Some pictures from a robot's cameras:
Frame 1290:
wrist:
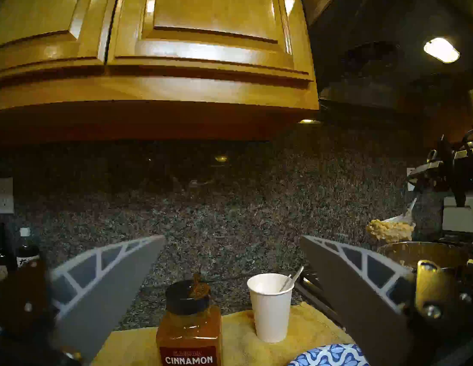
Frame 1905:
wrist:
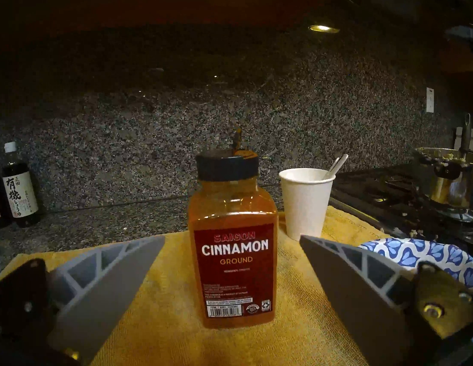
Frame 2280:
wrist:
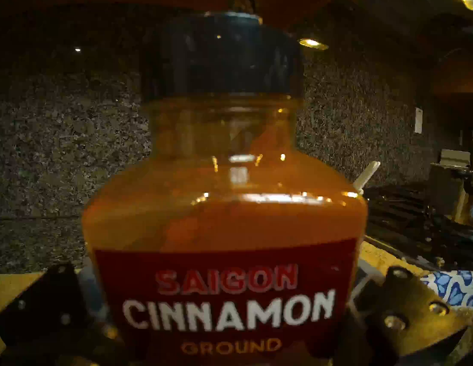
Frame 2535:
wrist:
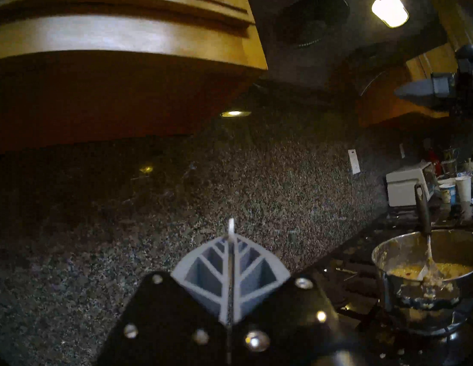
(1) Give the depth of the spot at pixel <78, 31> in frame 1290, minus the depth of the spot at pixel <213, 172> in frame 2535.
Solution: -9.0 in
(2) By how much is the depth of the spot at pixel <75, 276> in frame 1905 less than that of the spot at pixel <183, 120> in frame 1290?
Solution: 16.5 in
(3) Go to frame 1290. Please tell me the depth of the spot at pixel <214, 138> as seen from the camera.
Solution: 25.7 in
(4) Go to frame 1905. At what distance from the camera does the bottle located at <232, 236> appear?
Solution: 6.4 in
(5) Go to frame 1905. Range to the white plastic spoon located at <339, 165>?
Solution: 12.2 in
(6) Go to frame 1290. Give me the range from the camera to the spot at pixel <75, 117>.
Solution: 15.5 in
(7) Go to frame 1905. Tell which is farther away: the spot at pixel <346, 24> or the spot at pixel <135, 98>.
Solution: The spot at pixel <346, 24>
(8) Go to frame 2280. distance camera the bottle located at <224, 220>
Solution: 1.9 in
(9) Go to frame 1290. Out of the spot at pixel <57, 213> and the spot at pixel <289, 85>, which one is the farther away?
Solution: The spot at pixel <57, 213>
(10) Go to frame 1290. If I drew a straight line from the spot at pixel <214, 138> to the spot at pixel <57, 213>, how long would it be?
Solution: 20.9 in
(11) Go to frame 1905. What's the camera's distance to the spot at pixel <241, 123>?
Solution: 23.0 in
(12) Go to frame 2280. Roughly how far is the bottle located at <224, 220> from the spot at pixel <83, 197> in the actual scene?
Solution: 18.5 in
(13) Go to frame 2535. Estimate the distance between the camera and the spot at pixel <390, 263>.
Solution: 14.6 in
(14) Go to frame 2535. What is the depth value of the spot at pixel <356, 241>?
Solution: 27.2 in
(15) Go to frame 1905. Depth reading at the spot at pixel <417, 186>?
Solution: 14.8 in
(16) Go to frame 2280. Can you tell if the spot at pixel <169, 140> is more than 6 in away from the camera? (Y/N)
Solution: N
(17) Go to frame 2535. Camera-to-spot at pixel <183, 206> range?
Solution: 18.8 in
